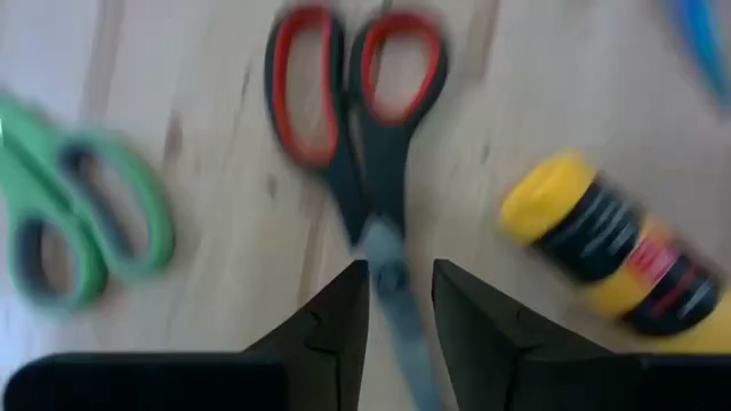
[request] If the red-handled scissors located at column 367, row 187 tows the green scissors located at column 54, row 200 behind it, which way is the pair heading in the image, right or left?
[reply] right
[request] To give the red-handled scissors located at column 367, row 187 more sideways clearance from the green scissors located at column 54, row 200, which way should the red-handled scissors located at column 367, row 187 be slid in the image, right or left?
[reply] right
